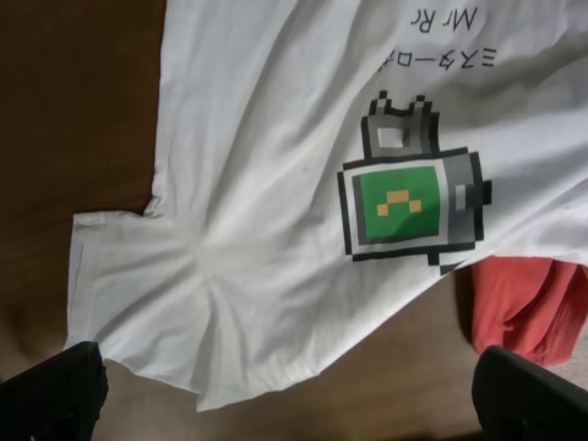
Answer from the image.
Which is farther out, the spot at pixel (540, 49) or the spot at pixel (87, 48)?
Answer: The spot at pixel (87, 48)
Please tell me the depth of the spot at pixel (387, 420) as seen from the camera. Answer in mm.
Answer: 393 millimeters
how far away is the spot at pixel (206, 375) from the camera in this shot
Answer in mm.
Answer: 408 millimeters
